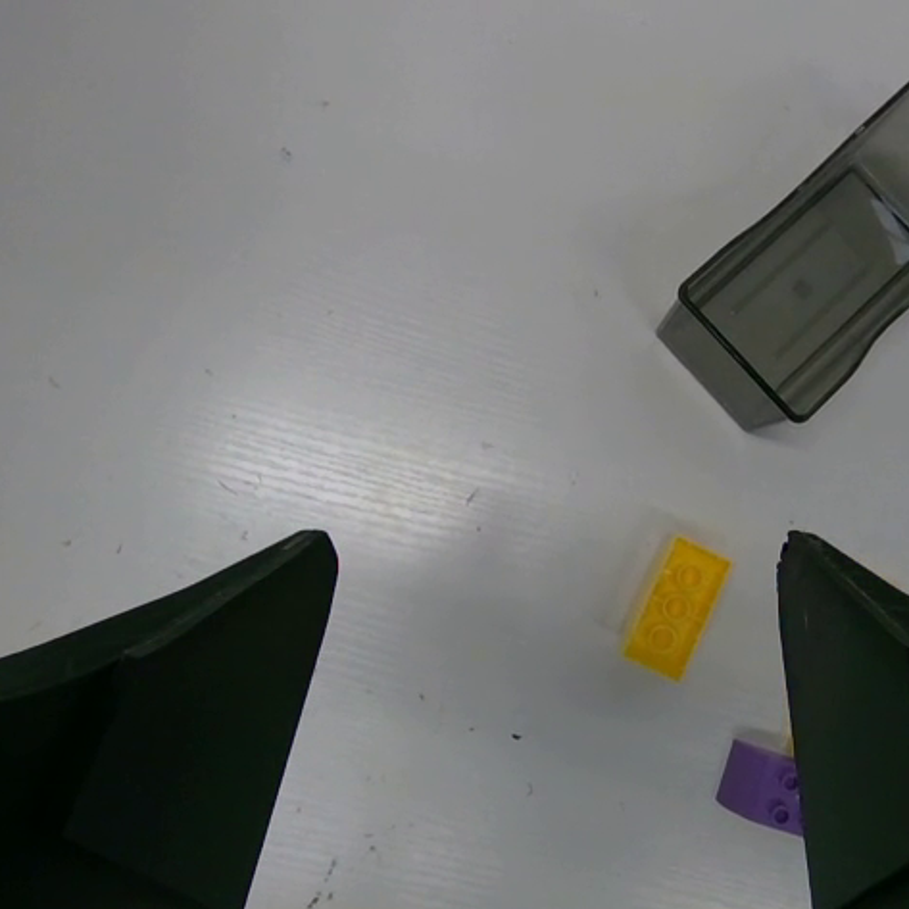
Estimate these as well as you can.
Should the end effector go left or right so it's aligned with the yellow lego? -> Right
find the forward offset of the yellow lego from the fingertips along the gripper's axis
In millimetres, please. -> 96 millimetres
